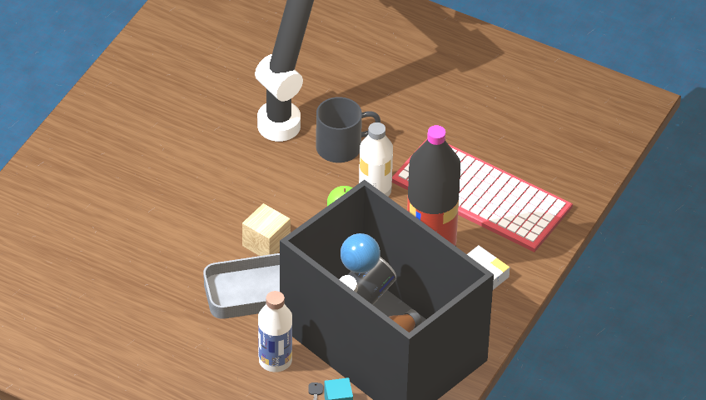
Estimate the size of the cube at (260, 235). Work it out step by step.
Real span ≈ 8.0 cm
Edges: (252, 250), (276, 211)
Span in the image = √((276 − 252)² + (250 − 211)²) = 46 px
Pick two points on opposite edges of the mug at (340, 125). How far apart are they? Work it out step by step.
Real span ≈ 11.5 cm
Edges: (320, 156), (356, 103)
Span in the image = √((356 − 320)² + (156 − 103)²) = 64 px
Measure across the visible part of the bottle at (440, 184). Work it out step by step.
Real span ≈ 8.8 cm
Edges: (407, 183), (459, 186)
Span in the image = √((459 − 407)² + (186 − 183)²) = 52 px
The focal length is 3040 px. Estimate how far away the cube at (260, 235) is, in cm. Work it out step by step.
Distance = focal length × real span ÷ span in the image = 3040 × 8.0 ÷ 46 = 528.7 cm
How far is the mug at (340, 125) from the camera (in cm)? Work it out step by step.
Distance = focal length × real span ÷ span in the image = 3040 × 11.5 ÷ 64 = 546.2 cm
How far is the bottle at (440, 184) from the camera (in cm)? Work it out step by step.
Distance = focal length × real span ÷ span in the image = 3040 × 8.8 ÷ 52 = 514.5 cm
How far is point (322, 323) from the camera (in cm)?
508.5
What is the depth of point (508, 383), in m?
5.938
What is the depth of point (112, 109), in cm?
555.3
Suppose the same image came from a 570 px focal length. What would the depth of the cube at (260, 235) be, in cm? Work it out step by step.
Distance = focal length × real span ÷ span in the image = 570 × 8.0 ÷ 46 = 99.1 cm
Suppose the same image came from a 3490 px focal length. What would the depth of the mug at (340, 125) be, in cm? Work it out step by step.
Distance = focal length × real span ÷ span in the image = 3490 × 11.5 ÷ 64 = 627.1 cm
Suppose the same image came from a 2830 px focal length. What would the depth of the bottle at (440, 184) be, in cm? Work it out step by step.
Distance = focal length × real span ÷ span in the image = 2830 × 8.8 ÷ 52 = 478.9 cm
